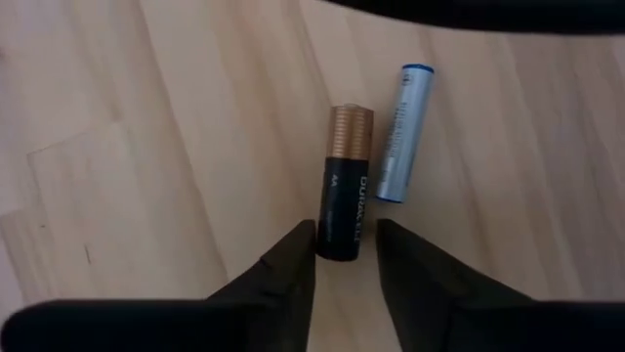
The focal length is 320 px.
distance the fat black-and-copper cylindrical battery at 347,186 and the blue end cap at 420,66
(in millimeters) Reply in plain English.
The blue end cap at 420,66 lies at a distance from the fat black-and-copper cylindrical battery at 347,186 of about 38mm.

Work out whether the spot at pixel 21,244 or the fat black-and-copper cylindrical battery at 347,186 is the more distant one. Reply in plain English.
Comparing the spot at pixel 21,244 with the fat black-and-copper cylindrical battery at 347,186, the object at greater depth is the spot at pixel 21,244.

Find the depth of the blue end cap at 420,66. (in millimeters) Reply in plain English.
The camera is separated from the blue end cap at 420,66 by 85mm.

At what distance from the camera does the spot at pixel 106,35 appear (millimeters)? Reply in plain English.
Seen from the camera, the spot at pixel 106,35 lies at a depth of 107mm.

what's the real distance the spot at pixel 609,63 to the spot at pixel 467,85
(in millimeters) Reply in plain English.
From the spot at pixel 609,63 to the spot at pixel 467,85 it is 36mm.

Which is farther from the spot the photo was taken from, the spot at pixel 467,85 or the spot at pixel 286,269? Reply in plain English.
Between the spot at pixel 467,85 and the spot at pixel 286,269, the one lying at greater depth is the spot at pixel 467,85.

